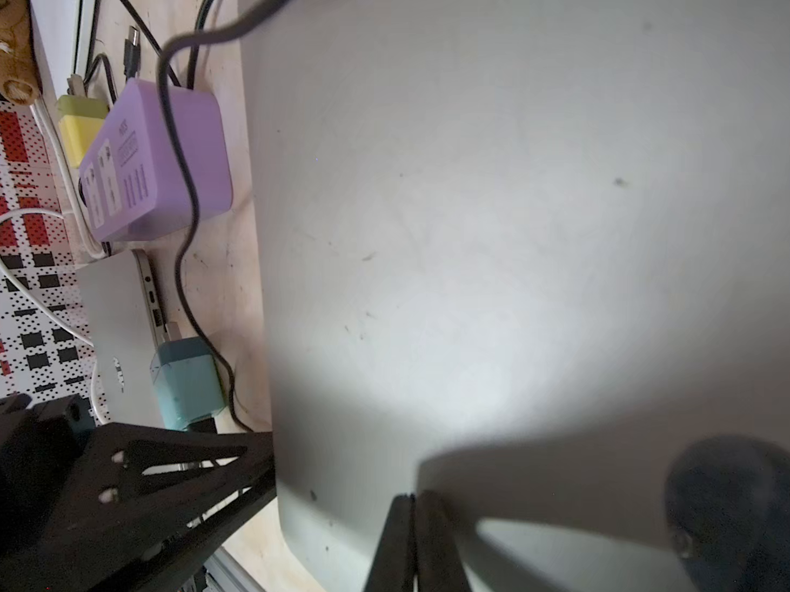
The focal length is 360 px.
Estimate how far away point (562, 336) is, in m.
0.07
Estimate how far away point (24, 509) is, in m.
0.12
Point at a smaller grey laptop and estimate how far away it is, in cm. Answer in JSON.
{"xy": [118, 288], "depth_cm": 31.2}
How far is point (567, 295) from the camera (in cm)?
6.5
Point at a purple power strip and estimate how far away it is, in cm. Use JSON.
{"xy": [136, 196], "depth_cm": 17.1}
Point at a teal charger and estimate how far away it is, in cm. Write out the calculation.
Pixel: (187, 385)
Endpoints: (174, 341), (196, 421)
Apparent span = sqrt((196 - 174)^2 + (421 - 341)^2) = 83 px
Physical span: about 4.7 cm
Depth = focal length * physical span / apparent span = 360 * 4.7 / 83 = 20.4 cm
